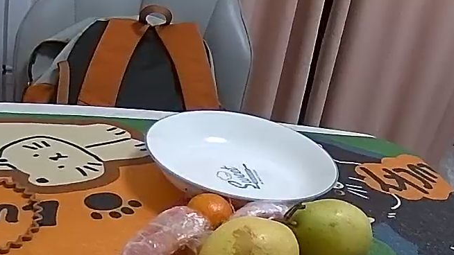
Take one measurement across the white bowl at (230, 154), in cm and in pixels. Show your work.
Actual size ≈ 20.2 cm
Edges: (147, 146), (336, 167)
Apparent size = √((336 − 147)² + (167 − 146)²) = 190 px
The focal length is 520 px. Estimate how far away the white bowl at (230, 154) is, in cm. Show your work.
Depth = focal length × actual size ÷ apparent size = 520 × 20.2 ÷ 190 = 55.3 cm
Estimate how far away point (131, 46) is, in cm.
91.1
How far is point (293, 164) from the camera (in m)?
0.588
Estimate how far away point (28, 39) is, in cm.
90.8
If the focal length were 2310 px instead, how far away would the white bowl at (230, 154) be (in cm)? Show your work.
Depth = focal length × actual size ÷ apparent size = 2310 × 20.2 ÷ 190 = 245.6 cm
